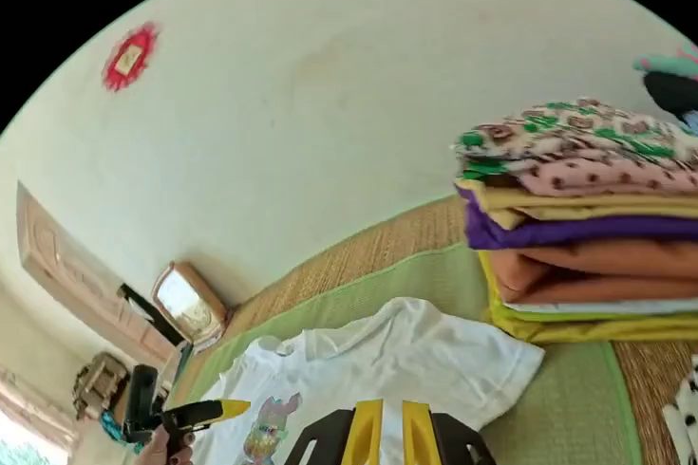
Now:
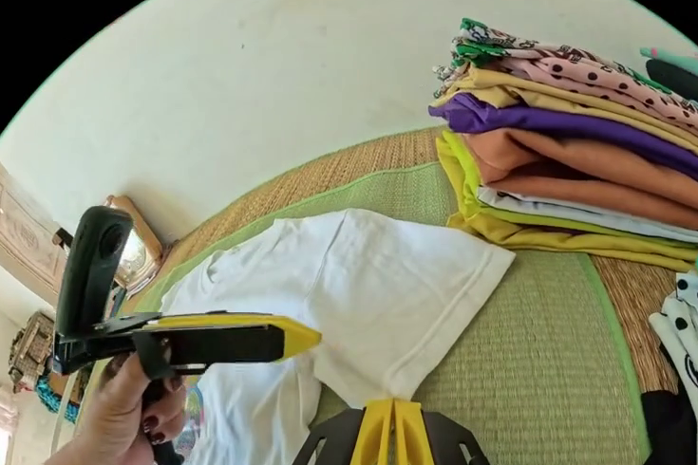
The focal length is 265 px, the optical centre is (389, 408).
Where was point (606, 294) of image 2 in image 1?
[624, 387]
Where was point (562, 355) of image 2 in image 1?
[577, 458]
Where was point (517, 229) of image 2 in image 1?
[541, 327]
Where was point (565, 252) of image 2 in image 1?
[588, 343]
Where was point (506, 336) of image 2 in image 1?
[528, 441]
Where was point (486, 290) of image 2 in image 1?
[513, 395]
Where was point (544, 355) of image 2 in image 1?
[560, 459]
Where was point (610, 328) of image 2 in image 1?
[626, 425]
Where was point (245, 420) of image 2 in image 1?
out of view
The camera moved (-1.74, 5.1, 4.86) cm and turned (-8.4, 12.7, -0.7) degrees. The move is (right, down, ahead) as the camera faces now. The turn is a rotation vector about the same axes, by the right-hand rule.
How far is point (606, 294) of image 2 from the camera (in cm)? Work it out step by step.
In image 1: (624, 387)
Lens distortion: too large to triangulate
Depth by eye ≈ 16.8 cm
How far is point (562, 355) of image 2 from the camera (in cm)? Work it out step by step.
In image 1: (577, 458)
Lens distortion: too large to triangulate
Depth by eye ≈ 16.5 cm
